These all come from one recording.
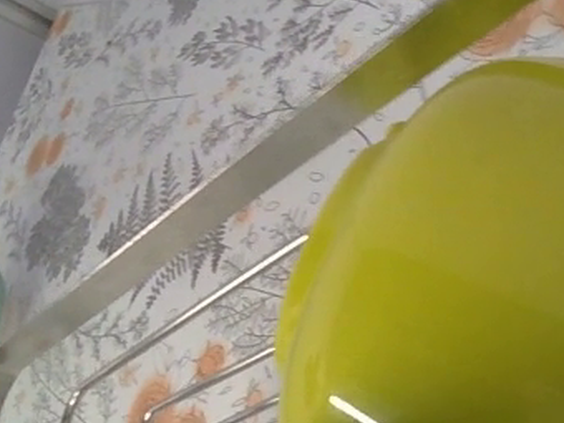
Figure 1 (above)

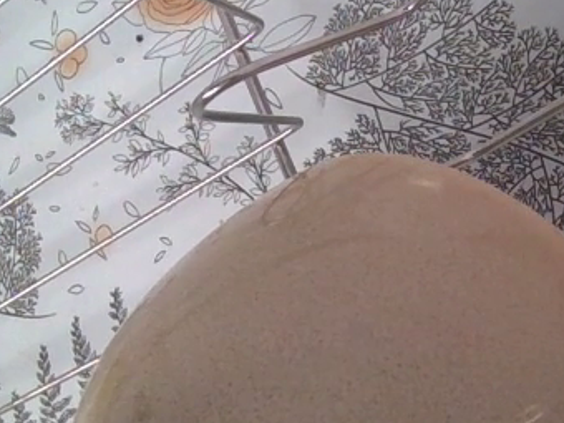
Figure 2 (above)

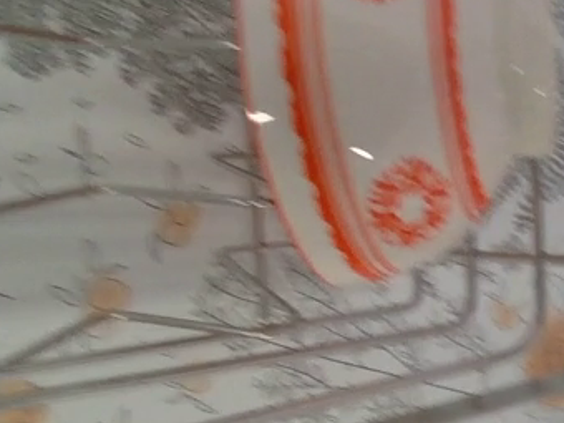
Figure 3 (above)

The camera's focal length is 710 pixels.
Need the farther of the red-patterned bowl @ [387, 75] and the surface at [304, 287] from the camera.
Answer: surface at [304, 287]
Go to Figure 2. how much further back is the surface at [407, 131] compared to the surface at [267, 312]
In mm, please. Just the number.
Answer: 114
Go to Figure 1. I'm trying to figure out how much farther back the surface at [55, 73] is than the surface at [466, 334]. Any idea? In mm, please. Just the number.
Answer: 637
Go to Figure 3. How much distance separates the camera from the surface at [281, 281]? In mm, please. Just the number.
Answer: 269
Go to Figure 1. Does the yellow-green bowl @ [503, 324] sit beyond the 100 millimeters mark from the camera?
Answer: No
